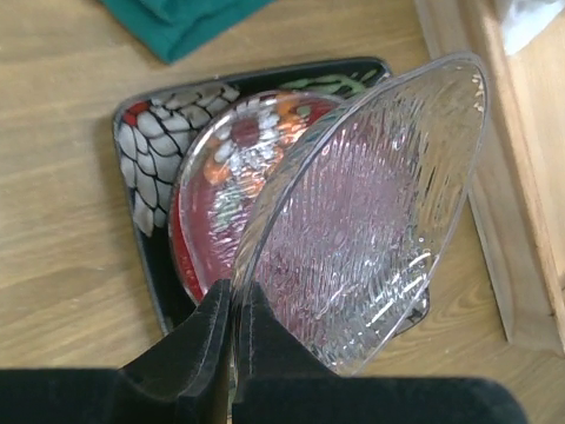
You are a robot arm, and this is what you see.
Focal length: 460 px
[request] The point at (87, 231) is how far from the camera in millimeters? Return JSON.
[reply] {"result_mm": 251}
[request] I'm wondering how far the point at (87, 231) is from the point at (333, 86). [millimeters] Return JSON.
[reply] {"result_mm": 176}
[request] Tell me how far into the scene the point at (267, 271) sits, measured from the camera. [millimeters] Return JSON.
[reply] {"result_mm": 160}
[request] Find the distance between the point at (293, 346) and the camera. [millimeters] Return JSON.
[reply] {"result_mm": 90}
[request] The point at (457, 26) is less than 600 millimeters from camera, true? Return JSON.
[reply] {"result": true}
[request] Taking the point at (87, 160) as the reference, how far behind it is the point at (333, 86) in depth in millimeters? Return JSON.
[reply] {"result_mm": 51}
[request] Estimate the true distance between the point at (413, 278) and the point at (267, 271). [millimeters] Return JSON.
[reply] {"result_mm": 89}
